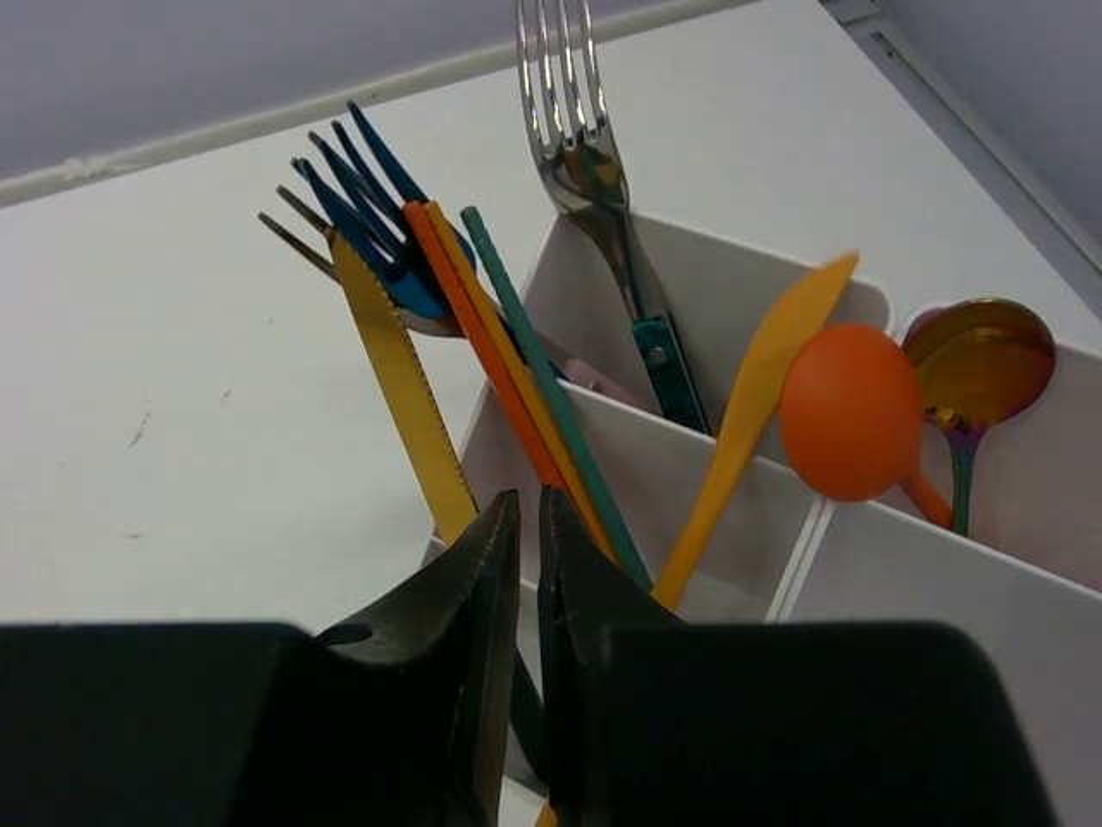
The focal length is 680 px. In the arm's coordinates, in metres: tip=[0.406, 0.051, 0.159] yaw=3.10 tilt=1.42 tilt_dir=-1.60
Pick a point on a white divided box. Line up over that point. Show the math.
White divided box: at (794, 555)
Where the gripper would land: (577, 646)
Error right in the image ≈ 0.062 m
Error up in the image ≈ -0.003 m
Image right, in the arm's axes = (cos(yaw), sin(yaw)) = (cos(3.10), sin(3.10)) = (-0.999, 0.042)
Image up, in the arm's axes = (-sin(yaw), cos(yaw)) = (-0.042, -0.999)
Move = error right · image right + error up · image up = 0.062 · (-0.999, 0.042) + (-0.003) · (-0.042, -0.999) = (-0.062, 0.006) m
New position = tip + move = (0.406, 0.051) + (-0.062, 0.006) = (0.344, 0.057) m
Distance to move = √((-0.062)² + 0.006²) = 0.062 m
Lined up before moving (within 0.02 m)? 0.062 ≥ 0.02, so no
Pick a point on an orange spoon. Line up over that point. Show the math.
Orange spoon: at (851, 395)
Where the gripper would land: (577, 646)
Error right in the image ≈ 0.072 m
Error up in the image ≈ 0.022 m
Image right, in the arm's axes = (cos(yaw), sin(yaw)) = (cos(3.10), sin(3.10)) = (-0.999, 0.042)
Image up, in the arm's axes = (-sin(yaw), cos(yaw)) = (-0.042, -0.999)
Move = error right · image right + error up · image up = 0.072 · (-0.999, 0.042) + 0.022 · (-0.042, -0.999) = (-0.073, -0.019) m
New position = tip + move = (0.406, 0.051) + (-0.073, -0.019) = (0.333, 0.032) m
Distance to move = √((-0.073)² + (-0.019)²) = 0.075 m
Lined up before moving (within 0.02 m)? 0.075 ≥ 0.02, so no
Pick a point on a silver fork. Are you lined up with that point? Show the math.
Silver fork: at (579, 164)
Where the gripper would land: (577, 646)
Error right in the image ≈ 0.014 m
Error up in the image ≈ 0.090 m
Image right, in the arm's axes = (cos(yaw), sin(yaw)) = (cos(3.10), sin(3.10)) = (-0.999, 0.042)
Image up, in the arm's axes = (-sin(yaw), cos(yaw)) = (-0.042, -0.999)
Move = error right · image right + error up · image up = 0.014 · (-0.999, 0.042) + 0.090 · (-0.042, -0.999) = (-0.018, -0.089) m
New position = tip + move = (0.406, 0.051) + (-0.018, -0.089) = (0.388, -0.038) m
Distance to move = √((-0.018)² + (-0.089)²) = 0.091 m
Lined up (within 0.02 m)? 0.091 ≥ 0.02, so no
